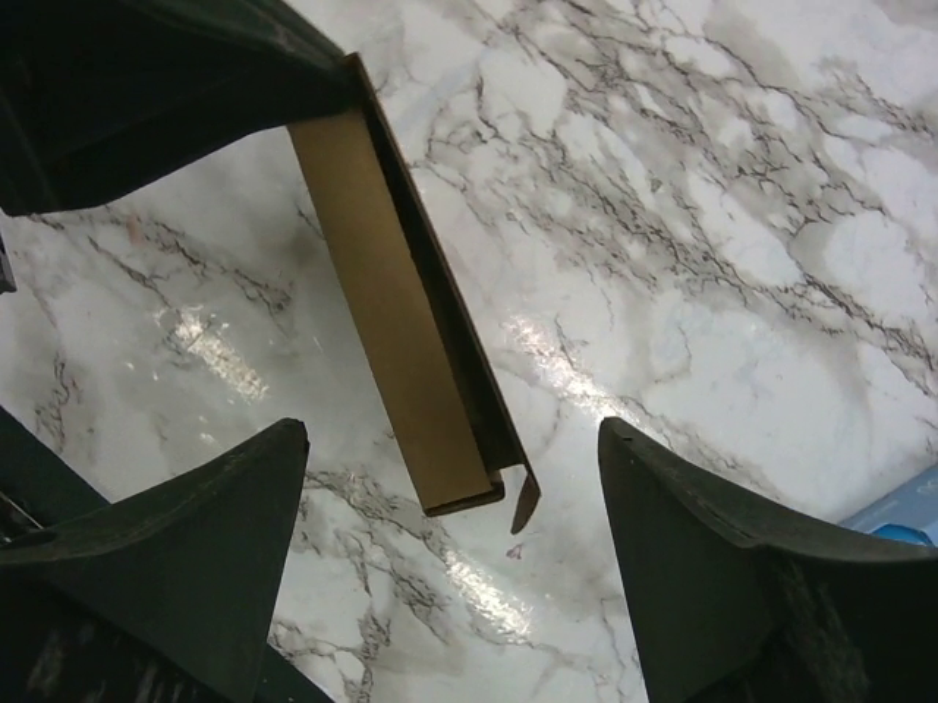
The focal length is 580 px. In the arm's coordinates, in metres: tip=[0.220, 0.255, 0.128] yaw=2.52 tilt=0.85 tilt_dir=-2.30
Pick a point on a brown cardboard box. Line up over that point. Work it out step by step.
Brown cardboard box: at (444, 403)
Spot straight below the gripper: (442, 417)
Gap right in the image ≈ 0.001 m
Gap up in the image ≈ 0.004 m
Image right, in the arm's axes = (cos(yaw), sin(yaw)) = (cos(2.52), sin(2.52)) = (-0.813, 0.582)
Image up, in the arm's axes = (-sin(yaw), cos(yaw)) = (-0.582, -0.813)
Move = gap right * image right + gap up * image up = 0.001 * (-0.813, 0.582) + 0.004 * (-0.582, -0.813) = (-0.003, -0.003) m
Goal = tip + move = (0.220, 0.255) + (-0.003, -0.003) = (0.217, 0.252) m
Distance to move = sqrt((-0.003)^2 + (-0.003)^2) = 0.004 m
Lined up already (within 0.02 m)? 0.004 < 0.02, so yes
